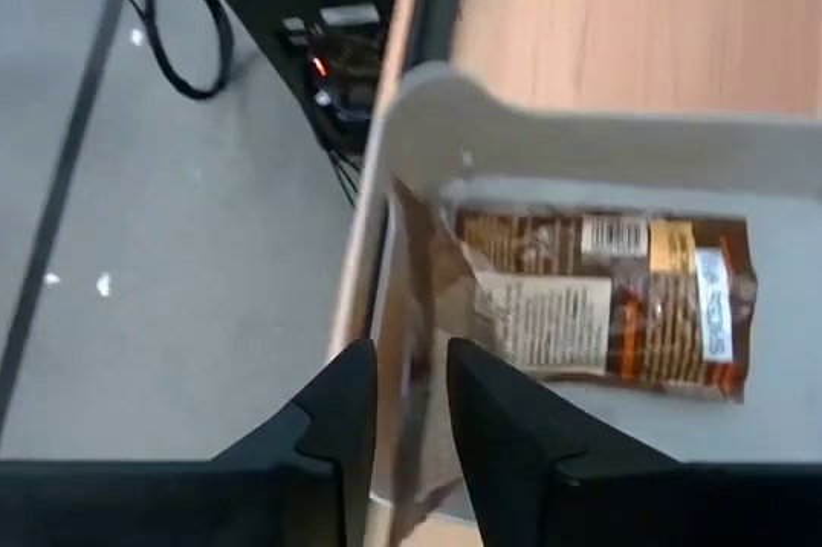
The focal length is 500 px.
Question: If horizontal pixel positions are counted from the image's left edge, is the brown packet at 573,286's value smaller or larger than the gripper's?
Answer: larger

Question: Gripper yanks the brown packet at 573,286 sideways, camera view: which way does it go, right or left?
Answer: left

